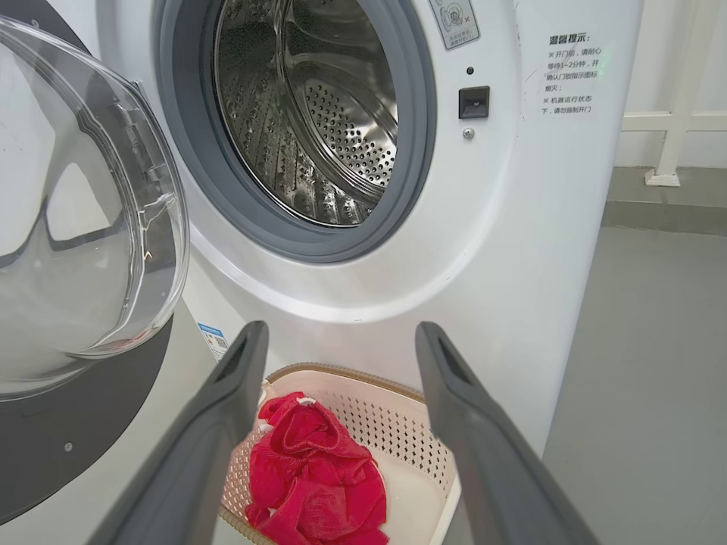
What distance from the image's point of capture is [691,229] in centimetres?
96.8

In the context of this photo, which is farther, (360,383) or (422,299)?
(360,383)

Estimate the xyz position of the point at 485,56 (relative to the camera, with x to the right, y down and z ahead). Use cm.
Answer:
(8.7, -15.6, 28.9)

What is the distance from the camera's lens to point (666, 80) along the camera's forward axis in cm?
99.1

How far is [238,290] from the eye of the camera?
1.831 feet

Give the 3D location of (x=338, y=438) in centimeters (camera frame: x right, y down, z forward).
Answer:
(-3.1, 20.6, 44.5)

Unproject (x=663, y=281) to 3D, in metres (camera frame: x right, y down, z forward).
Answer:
(0.635, 0.020, 0.837)

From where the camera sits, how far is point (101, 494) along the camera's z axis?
555 millimetres

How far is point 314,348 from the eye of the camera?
545mm

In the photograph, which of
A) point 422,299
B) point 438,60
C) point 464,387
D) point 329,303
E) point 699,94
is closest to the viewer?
point 464,387

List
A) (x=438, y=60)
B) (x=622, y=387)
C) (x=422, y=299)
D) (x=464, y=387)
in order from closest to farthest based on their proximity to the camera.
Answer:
(x=464, y=387)
(x=438, y=60)
(x=422, y=299)
(x=622, y=387)

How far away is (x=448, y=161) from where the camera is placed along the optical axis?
34.1 centimetres

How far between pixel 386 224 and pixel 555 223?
6.11 inches

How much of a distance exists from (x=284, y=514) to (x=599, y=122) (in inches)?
17.63

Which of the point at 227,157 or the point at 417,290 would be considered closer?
the point at 417,290

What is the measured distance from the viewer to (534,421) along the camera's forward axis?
16.94 inches

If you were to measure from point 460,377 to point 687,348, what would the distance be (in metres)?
0.801

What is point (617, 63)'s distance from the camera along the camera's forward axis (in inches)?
9.72

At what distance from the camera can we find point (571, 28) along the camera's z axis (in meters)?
0.247

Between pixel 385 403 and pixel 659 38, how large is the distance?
109.7 cm

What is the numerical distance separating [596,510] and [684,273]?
24.73 inches

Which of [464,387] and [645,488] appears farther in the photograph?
[645,488]

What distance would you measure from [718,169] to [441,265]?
3.734ft
